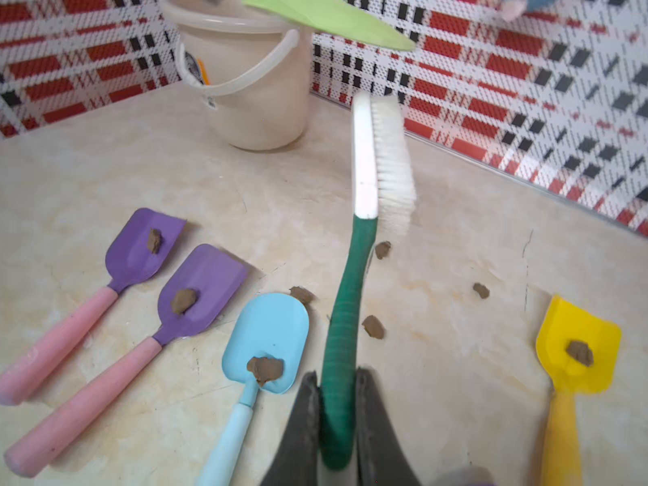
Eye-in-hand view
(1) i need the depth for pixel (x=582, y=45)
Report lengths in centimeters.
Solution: 36.8 centimeters
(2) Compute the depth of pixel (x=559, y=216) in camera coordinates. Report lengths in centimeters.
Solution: 41.6 centimeters
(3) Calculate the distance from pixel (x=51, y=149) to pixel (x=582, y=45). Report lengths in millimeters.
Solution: 818 millimeters
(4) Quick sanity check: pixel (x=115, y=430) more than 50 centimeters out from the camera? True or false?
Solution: false
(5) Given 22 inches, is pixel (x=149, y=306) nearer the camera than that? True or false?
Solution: true
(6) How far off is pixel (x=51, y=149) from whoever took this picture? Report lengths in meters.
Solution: 0.451 meters
